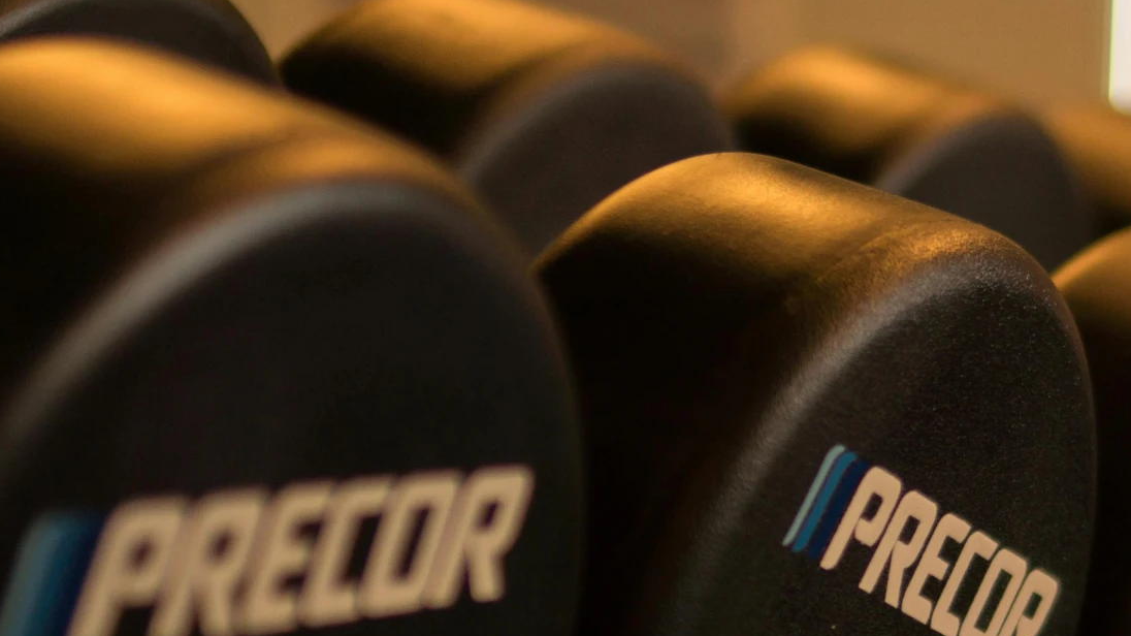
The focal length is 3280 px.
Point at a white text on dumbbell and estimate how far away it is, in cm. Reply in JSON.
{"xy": [259, 563], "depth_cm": 48.8}
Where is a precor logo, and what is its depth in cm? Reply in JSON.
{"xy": [925, 560], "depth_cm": 58.1}
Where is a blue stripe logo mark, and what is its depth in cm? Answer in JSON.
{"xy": [43, 589], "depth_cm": 46.2}
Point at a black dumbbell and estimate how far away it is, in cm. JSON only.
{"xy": [772, 633], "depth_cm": 55.6}
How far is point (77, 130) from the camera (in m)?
0.489
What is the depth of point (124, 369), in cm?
46.3
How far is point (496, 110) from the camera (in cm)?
70.0
